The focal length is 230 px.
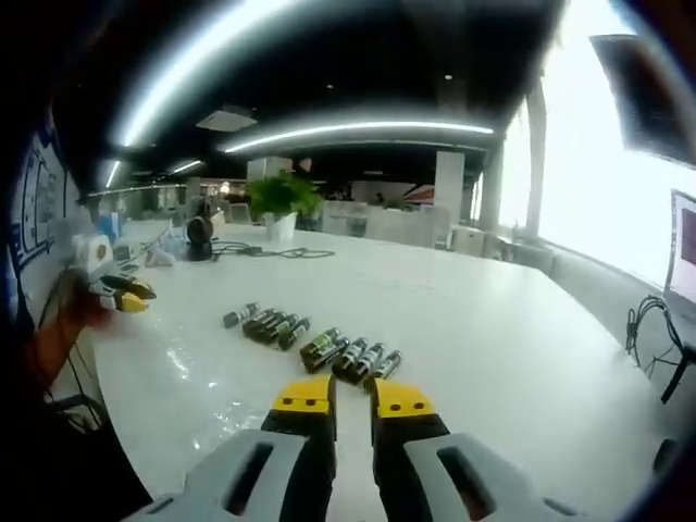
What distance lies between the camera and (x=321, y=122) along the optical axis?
12.594ft

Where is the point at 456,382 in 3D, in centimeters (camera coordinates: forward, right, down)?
(22.9, 11.4, 13.5)

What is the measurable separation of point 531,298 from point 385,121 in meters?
4.278

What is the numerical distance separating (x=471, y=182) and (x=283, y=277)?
556.6cm

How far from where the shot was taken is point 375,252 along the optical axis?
90.1 centimetres

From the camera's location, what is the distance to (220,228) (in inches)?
49.34

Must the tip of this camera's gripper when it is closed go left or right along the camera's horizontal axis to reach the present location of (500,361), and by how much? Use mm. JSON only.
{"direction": "right", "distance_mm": 189}

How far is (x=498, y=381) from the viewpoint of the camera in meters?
0.221

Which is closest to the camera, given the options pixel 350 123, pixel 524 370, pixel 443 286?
pixel 524 370

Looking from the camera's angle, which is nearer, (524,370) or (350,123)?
(524,370)

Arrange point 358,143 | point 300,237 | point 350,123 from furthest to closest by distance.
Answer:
1. point 358,143
2. point 350,123
3. point 300,237

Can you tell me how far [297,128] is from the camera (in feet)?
13.418

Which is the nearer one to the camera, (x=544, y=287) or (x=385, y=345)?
(x=385, y=345)

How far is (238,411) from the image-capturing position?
0.162 metres

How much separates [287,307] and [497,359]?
0.352 metres

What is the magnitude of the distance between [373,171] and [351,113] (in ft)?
5.731

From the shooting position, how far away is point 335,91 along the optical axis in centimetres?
276.8

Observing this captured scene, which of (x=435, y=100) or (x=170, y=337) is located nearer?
(x=170, y=337)

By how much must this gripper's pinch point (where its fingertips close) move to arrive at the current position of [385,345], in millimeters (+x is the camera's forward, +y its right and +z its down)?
(176, 25, 52)

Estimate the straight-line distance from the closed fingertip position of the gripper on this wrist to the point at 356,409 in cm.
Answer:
10.2

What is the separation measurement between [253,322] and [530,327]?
1.608 feet

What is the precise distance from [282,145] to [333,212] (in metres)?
2.430

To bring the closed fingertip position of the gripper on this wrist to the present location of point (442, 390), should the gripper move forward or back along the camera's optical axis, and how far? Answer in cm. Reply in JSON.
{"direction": "forward", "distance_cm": 8.8}

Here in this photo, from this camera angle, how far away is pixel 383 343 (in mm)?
309

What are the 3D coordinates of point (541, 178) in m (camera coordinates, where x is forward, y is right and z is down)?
(1.815, 2.023, -0.986)

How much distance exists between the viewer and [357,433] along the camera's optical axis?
0.529 ft

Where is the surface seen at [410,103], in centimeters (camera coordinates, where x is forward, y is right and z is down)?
(295.9, 83.1, -264.6)
